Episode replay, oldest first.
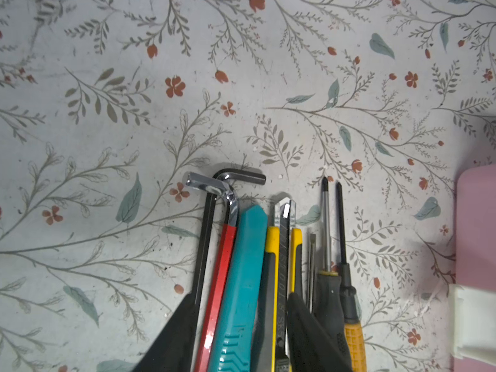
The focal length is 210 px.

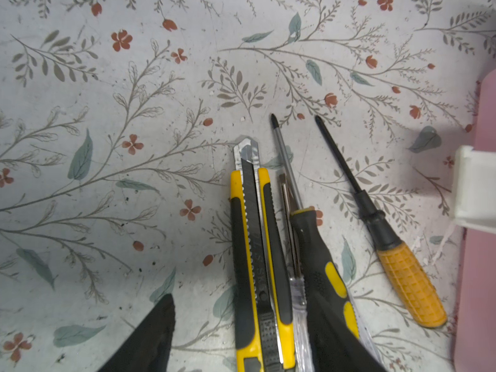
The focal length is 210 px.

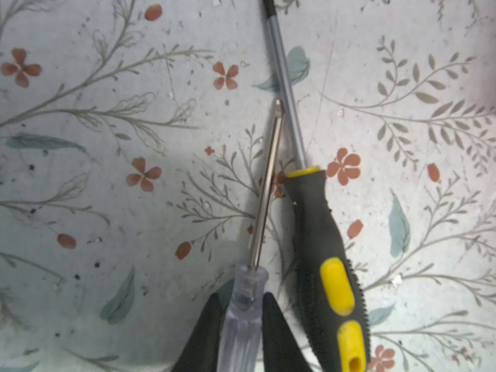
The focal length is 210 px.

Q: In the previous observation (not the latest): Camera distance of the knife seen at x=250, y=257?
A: 140 mm
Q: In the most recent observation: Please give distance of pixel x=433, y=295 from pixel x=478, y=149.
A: 75 mm
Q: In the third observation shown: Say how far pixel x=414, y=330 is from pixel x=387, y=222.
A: 57 mm
